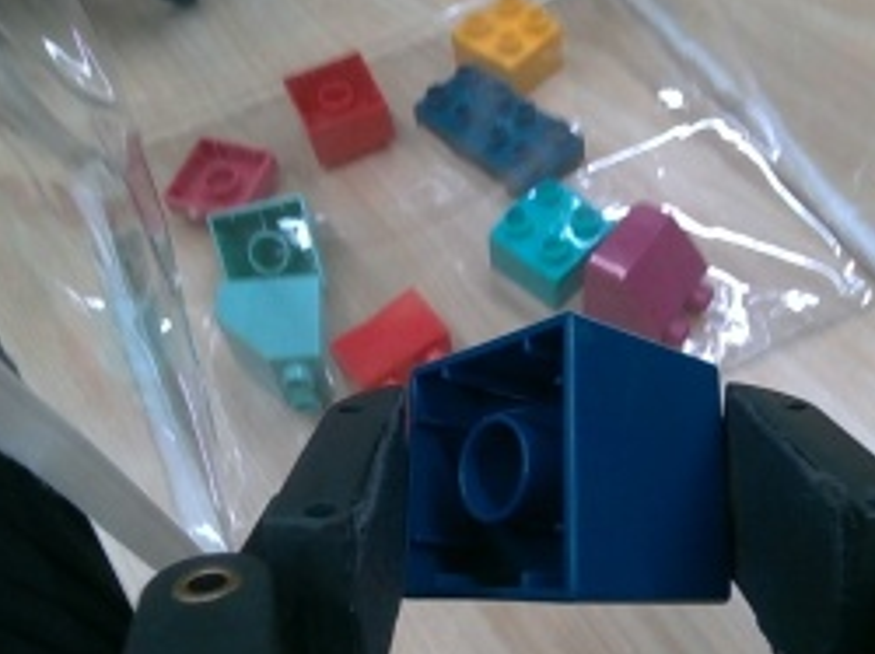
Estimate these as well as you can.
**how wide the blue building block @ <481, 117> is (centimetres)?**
3.1cm

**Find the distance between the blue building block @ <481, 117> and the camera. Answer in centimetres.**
29.0cm

